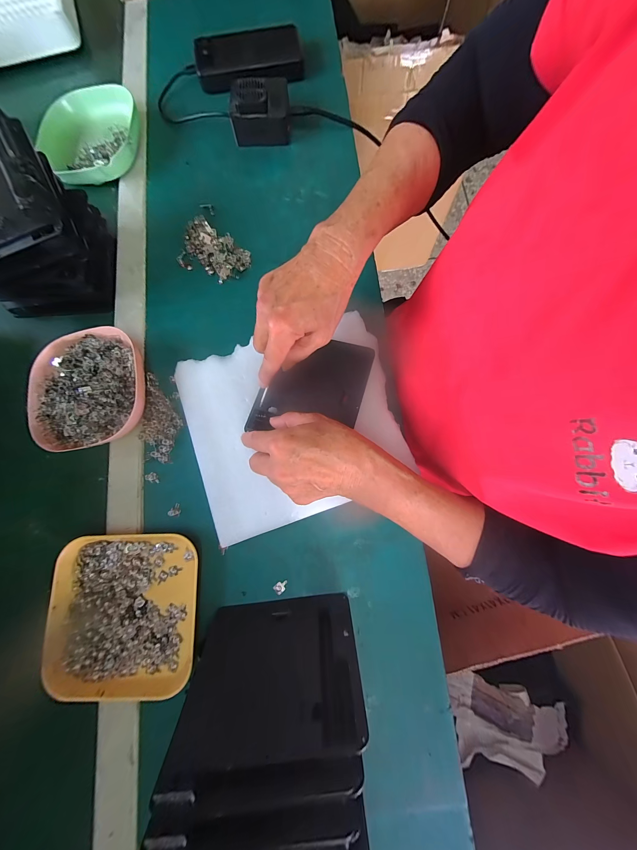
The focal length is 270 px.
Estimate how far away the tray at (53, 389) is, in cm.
31.4
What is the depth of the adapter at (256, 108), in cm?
38.1
